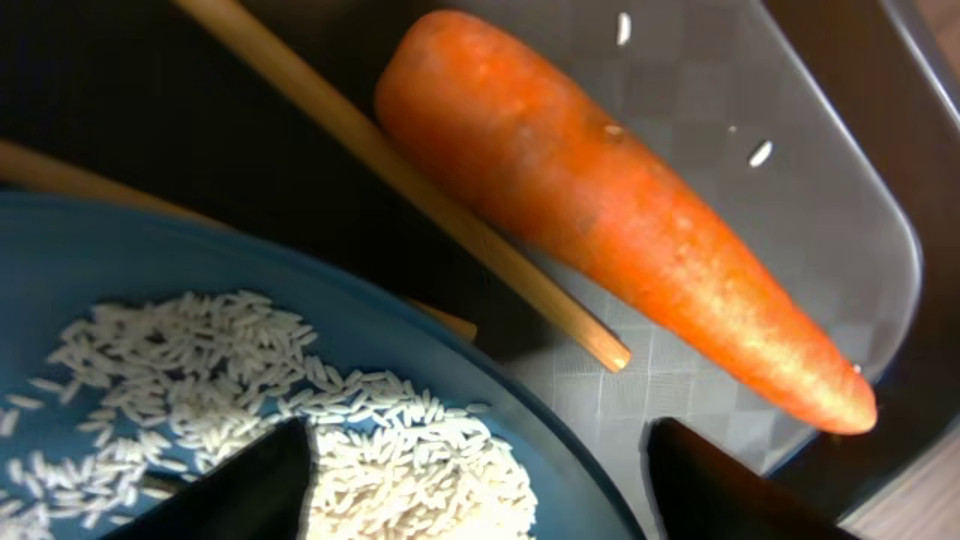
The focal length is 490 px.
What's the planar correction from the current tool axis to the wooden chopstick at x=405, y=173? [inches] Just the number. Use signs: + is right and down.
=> [-0.6, -1.8]
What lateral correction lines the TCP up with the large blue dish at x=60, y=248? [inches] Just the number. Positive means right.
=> -3.2
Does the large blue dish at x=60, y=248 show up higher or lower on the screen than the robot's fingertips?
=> higher
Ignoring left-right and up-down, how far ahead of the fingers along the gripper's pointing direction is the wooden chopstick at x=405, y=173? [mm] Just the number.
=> 29
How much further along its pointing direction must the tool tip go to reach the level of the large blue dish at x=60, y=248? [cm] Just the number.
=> 1.6
